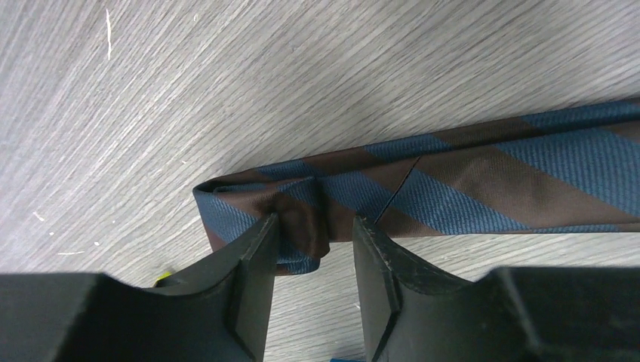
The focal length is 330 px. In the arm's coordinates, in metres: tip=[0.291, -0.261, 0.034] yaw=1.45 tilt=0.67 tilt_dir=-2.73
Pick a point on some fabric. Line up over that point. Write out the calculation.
Fabric: pixel (536, 173)
Going straight down, the gripper lands at: (313, 221)
Gap right in the picture ≈ 0.084 m
Gap up in the picture ≈ 0.032 m
Picture right, in the arm's axes = (cos(yaw), sin(yaw)) = (cos(1.45), sin(1.45)) = (0.121, 0.993)
Picture up, in the arm's axes = (-sin(yaw), cos(yaw)) = (-0.993, 0.121)
Move = gap right * picture right + gap up * picture up = 0.084 * (0.121, 0.993) + 0.032 * (-0.993, 0.121) = (-0.022, 0.087) m
Goal = tip + move = (0.291, -0.261) + (-0.022, 0.087) = (0.269, -0.174) m
Length of the move = sqrt((-0.022)^2 + 0.087^2) = 0.090 m
Lined up before the move (within 0.02 m)? 0.090 >= 0.02, so no
